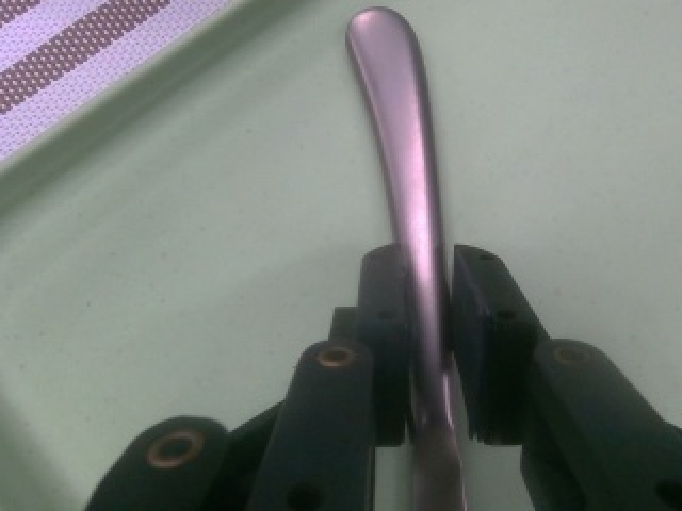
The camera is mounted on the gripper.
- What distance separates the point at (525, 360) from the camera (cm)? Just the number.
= 7.0
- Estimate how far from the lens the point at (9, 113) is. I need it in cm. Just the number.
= 13.1
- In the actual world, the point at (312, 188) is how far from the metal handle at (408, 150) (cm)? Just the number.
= 2.7
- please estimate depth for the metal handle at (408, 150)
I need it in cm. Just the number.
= 10.8
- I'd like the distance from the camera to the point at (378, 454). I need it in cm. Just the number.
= 9.1
